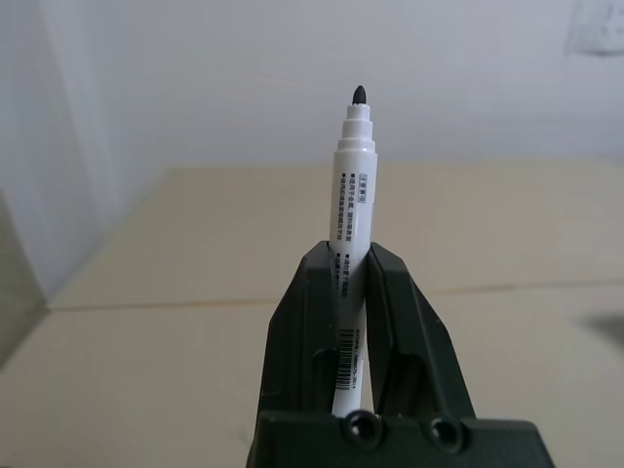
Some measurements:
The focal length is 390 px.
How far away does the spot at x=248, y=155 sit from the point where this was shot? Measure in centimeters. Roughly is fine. 82
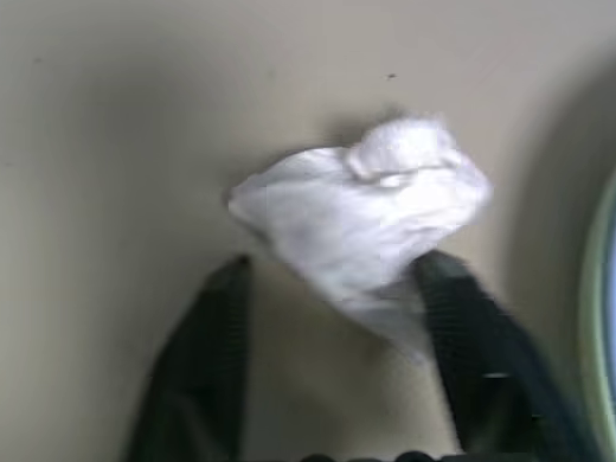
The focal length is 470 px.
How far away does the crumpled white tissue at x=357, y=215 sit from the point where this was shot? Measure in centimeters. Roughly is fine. 11
